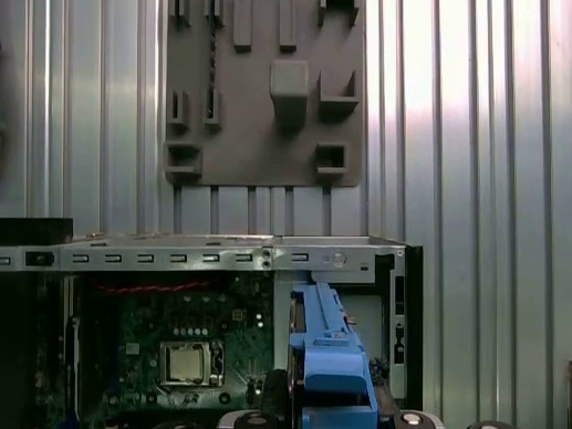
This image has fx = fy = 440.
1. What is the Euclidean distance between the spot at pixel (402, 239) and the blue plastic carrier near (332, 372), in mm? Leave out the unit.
357
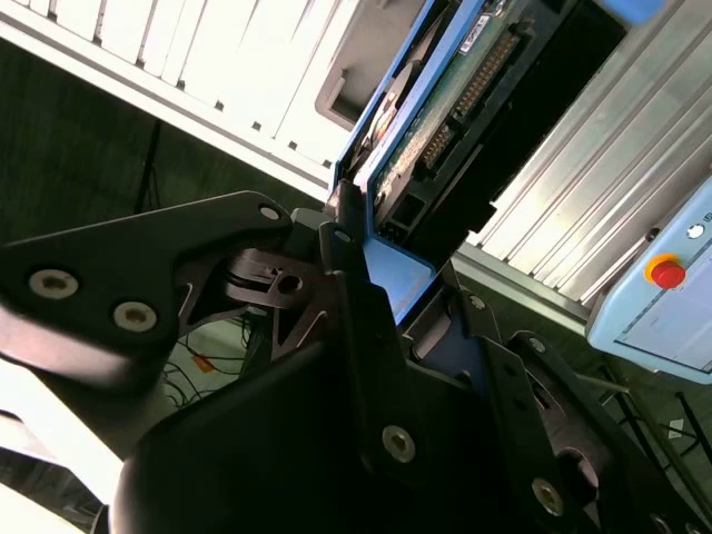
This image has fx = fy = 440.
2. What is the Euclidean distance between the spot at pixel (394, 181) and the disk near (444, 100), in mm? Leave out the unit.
28
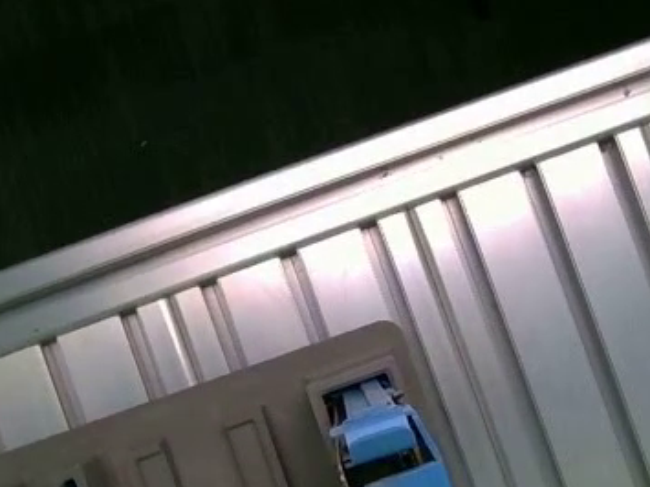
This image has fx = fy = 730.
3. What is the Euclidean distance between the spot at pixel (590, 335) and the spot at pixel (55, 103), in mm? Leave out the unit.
1012
